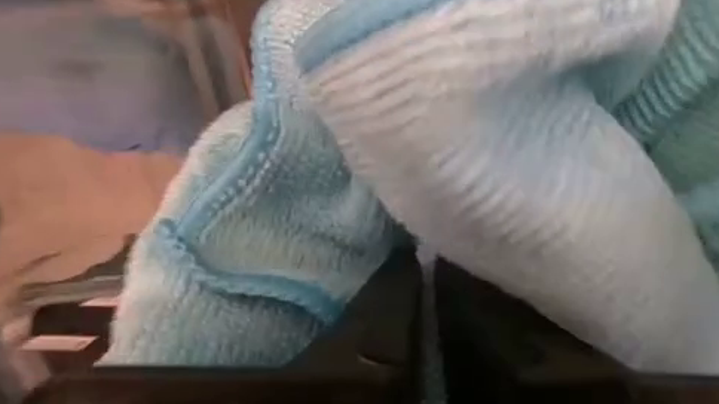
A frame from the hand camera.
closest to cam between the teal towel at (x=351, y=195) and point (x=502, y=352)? The teal towel at (x=351, y=195) and point (x=502, y=352) differ in depth, and the closer of them is point (x=502, y=352).
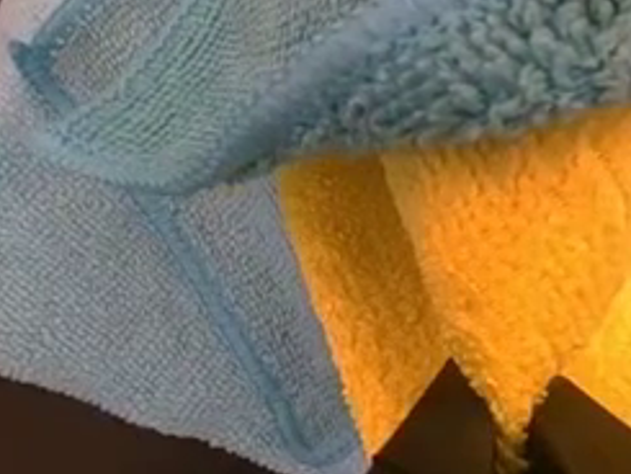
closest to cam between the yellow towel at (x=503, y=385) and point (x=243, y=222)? The yellow towel at (x=503, y=385) and point (x=243, y=222) differ in depth, and the closer of them is the yellow towel at (x=503, y=385).
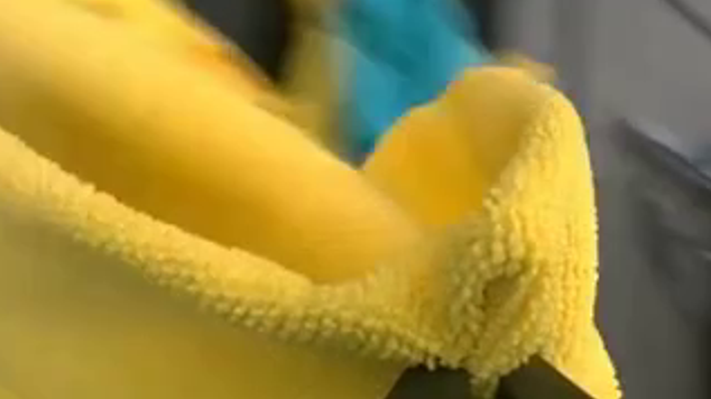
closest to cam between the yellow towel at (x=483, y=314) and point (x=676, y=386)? The yellow towel at (x=483, y=314) and point (x=676, y=386) differ in depth, and the closer of them is the yellow towel at (x=483, y=314).
